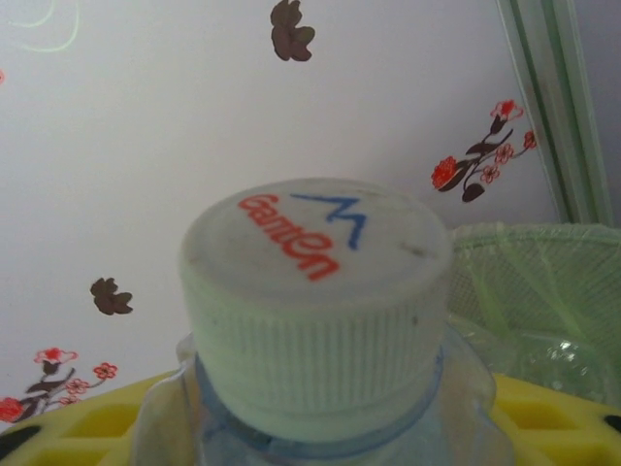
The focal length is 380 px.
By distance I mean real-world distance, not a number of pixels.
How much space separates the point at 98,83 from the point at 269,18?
0.128 meters

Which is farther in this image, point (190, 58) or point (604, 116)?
point (604, 116)

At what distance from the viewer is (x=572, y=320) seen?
203 millimetres

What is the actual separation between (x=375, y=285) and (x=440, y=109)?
306 millimetres

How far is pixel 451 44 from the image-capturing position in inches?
11.92

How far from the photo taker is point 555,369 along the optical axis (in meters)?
0.234

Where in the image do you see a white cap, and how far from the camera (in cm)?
(315, 302), 5.9 cm

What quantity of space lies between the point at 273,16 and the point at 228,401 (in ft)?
0.883

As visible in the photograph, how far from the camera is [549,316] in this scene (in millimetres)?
210

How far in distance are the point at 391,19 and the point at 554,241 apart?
204mm

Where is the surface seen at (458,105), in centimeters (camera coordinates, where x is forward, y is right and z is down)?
(32.8, 12.7, -11.2)

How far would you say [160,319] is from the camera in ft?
1.172

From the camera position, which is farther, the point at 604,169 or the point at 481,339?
the point at 604,169

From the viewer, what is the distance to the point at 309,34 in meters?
0.277

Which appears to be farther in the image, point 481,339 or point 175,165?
point 175,165

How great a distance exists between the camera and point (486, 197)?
37.8 cm

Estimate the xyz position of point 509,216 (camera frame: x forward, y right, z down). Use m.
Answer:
(0.394, 0.206, -0.018)

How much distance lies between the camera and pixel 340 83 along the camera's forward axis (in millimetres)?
298
